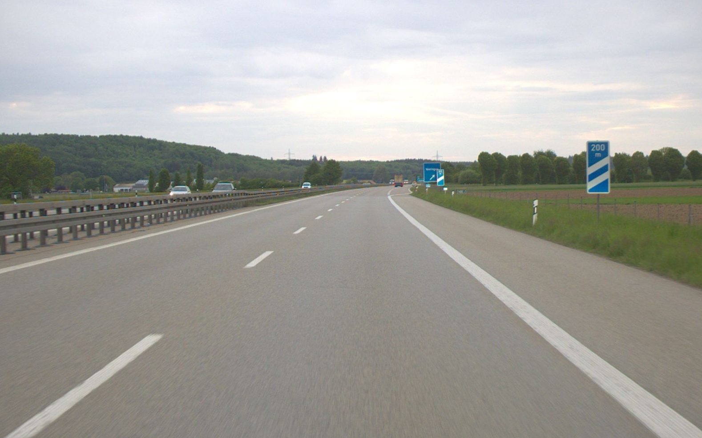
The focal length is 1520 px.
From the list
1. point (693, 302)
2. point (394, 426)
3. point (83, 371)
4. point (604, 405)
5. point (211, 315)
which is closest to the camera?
point (394, 426)

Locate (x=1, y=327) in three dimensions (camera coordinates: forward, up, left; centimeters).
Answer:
(1598, -113, 364)

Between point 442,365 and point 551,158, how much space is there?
31.2 m

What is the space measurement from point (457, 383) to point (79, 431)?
3.40 meters

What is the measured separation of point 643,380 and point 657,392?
765 millimetres

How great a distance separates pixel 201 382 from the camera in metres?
11.7

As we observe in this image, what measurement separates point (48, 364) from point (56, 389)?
166cm

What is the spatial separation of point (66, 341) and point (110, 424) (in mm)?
5097

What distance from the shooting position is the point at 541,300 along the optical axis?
1972 cm

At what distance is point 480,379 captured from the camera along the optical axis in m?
12.0

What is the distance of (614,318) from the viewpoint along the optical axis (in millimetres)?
17263

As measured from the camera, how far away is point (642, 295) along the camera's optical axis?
67.1 feet

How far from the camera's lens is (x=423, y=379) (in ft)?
39.1

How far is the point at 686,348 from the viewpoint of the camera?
1419 centimetres

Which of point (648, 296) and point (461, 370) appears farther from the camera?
point (648, 296)

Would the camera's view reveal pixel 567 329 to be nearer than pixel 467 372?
No

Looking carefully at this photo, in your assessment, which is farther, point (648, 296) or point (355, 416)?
point (648, 296)

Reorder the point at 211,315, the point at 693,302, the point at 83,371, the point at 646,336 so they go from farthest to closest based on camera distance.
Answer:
the point at 693,302 → the point at 211,315 → the point at 646,336 → the point at 83,371

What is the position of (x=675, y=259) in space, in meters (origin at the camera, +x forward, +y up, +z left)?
(25.69, -0.68, -5.48)

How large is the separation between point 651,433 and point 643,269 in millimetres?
17296

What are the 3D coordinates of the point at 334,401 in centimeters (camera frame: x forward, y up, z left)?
(1065, -127, 11)

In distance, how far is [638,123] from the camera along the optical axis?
43.2m

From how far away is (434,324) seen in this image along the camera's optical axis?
16.5 m
